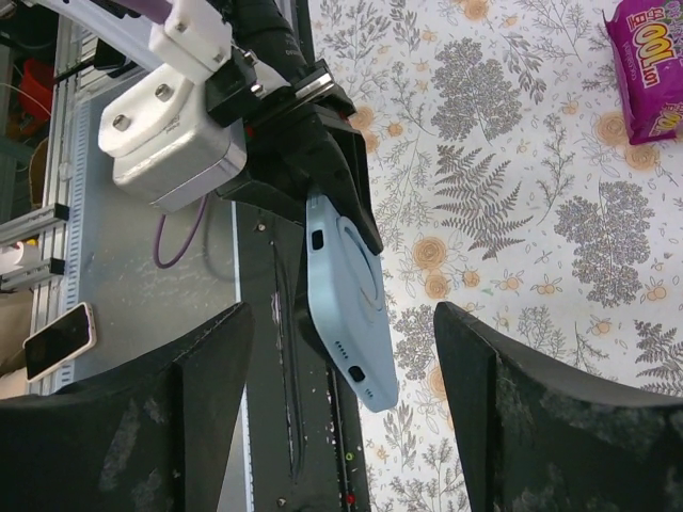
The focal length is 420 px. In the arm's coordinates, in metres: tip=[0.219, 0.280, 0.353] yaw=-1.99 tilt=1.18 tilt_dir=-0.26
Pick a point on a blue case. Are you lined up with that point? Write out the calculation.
Blue case: pixel (347, 306)
Where the gripper would land, going straight down: (358, 321)
Offset right in the image: about -0.006 m
Offset up in the image: about 0.007 m
Image right, in the arm's axes = (cos(yaw), sin(yaw)) = (cos(-1.99), sin(-1.99)) = (-0.407, -0.913)
Image up, in the arm's axes = (-sin(yaw), cos(yaw)) = (0.913, -0.407)
Move = offset right * image right + offset up * image up = -0.006 * (-0.407, -0.913) + 0.007 * (0.913, -0.407) = (0.009, 0.003) m
Goal = tip + move = (0.219, 0.280) + (0.009, 0.003) = (0.228, 0.283) m
Distance to move = sqrt(0.009^2 + 0.003^2) = 0.009 m
Lined up (within 0.02 m)? 0.009 < 0.02, so yes
